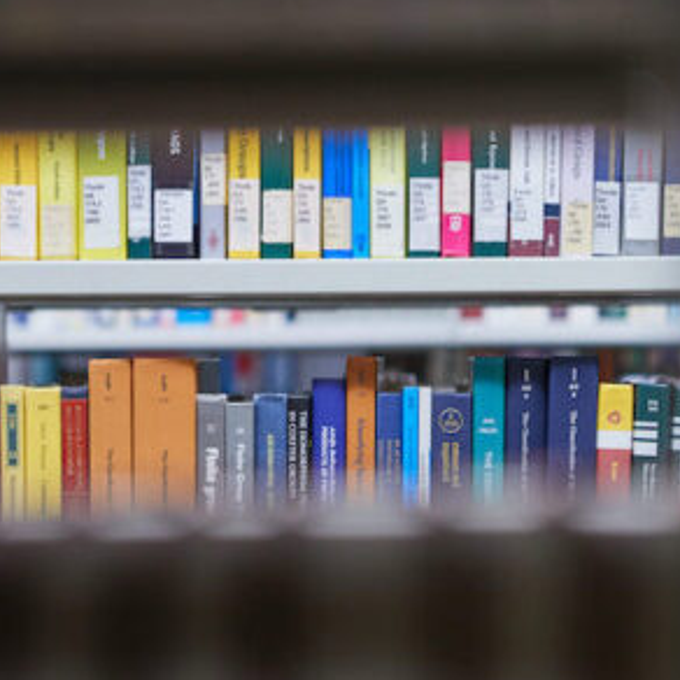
In this image, the depth of the blue book at (x=487, y=427) is roughly one hundred eight centimetres.
Measured point to point, the orange book at (x=110, y=436) and the white shelf board at (x=329, y=278) are twenty-five centimetres apart.
Measured in 3D, the distance from the thick book at (x=164, y=434) to the blue book at (x=487, y=427) is thirty centimetres.
The Euclidean distance from the yellow book at (x=12, y=452) to the pink book at (x=455, y=192) measures forty-eight centimetres.
The pink book at (x=455, y=192) lies at roughly one hundred six centimetres from the camera.
